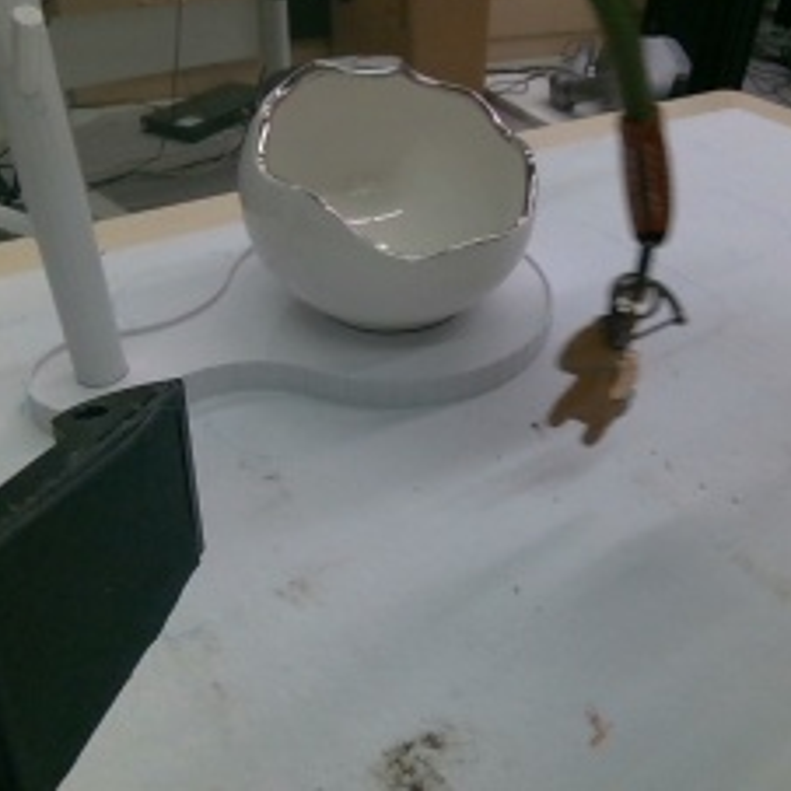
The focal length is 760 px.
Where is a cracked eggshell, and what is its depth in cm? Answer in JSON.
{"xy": [386, 190], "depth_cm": 39.8}
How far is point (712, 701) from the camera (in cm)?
24.0
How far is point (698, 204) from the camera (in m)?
0.554
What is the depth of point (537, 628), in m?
0.257
